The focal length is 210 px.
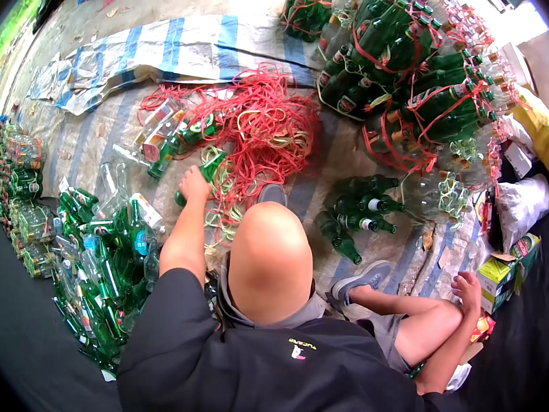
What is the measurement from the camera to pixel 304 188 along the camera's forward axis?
2.577ft

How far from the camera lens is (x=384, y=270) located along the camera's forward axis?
76.9 centimetres

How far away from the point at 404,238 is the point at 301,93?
74.3 centimetres

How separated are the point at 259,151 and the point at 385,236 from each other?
62.1cm

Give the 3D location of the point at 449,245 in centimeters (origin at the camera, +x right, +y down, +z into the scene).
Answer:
(90.1, 21.2, 79.4)

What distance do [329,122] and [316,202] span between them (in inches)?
12.15

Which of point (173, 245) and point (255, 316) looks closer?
point (255, 316)

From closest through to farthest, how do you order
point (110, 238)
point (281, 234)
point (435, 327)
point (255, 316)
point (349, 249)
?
point (281, 234) < point (255, 316) < point (435, 327) < point (349, 249) < point (110, 238)

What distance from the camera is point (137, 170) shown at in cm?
74.9

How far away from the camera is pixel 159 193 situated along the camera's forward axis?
0.777m

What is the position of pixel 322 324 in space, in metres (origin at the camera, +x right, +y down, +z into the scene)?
(0.085, 0.212, 0.328)

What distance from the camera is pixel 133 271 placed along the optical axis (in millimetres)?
734

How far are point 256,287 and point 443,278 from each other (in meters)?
1.096

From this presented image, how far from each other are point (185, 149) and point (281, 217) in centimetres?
64.0

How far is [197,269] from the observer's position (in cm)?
37.8

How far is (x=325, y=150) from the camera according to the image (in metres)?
0.756

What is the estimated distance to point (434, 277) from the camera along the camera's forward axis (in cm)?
79.6

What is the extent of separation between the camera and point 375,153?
706 mm

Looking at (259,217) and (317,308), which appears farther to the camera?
(317,308)

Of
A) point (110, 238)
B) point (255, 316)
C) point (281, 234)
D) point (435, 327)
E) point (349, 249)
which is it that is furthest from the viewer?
point (110, 238)

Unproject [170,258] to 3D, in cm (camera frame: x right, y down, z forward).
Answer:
(-19.8, 10.1, 36.2)

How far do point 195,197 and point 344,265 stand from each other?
0.622 m

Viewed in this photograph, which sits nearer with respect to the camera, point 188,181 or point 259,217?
point 259,217
